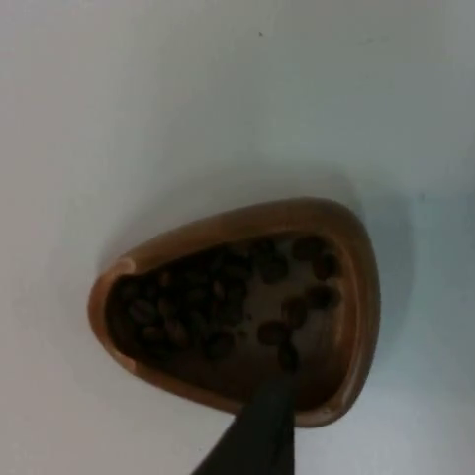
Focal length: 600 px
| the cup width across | 92 mm |
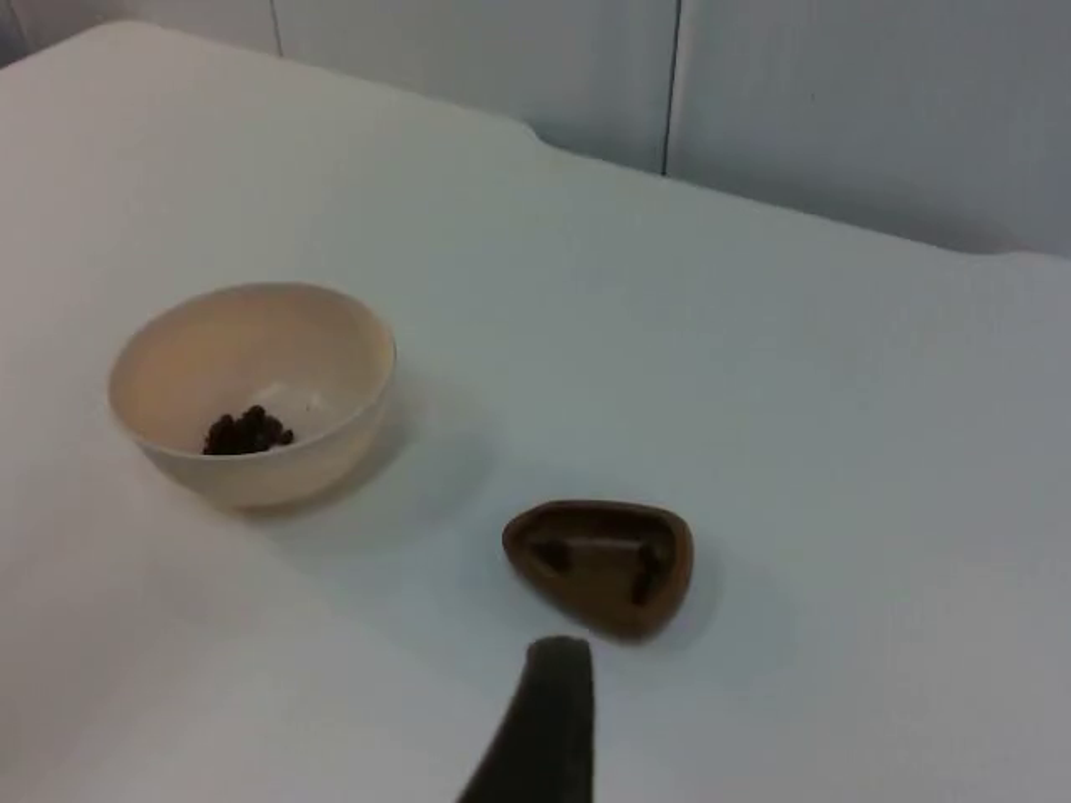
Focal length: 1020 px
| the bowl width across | 142 mm |
